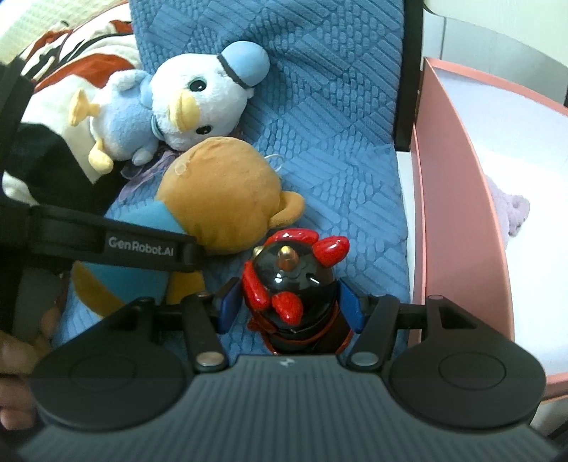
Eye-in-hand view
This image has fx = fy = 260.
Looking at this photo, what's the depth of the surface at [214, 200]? It's roughly 18.7 centimeters from the lens.
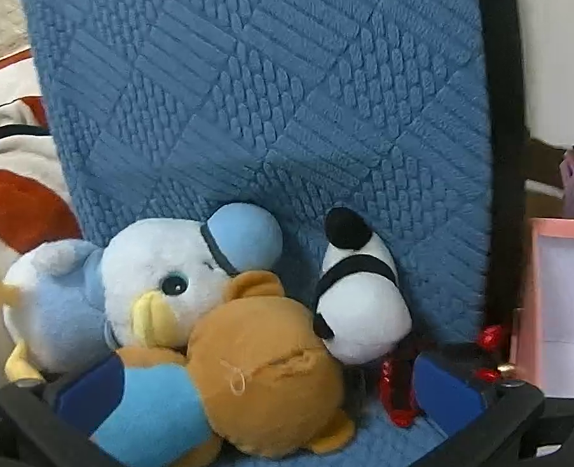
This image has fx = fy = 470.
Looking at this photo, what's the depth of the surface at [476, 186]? It's roughly 28.2 centimeters from the lens.
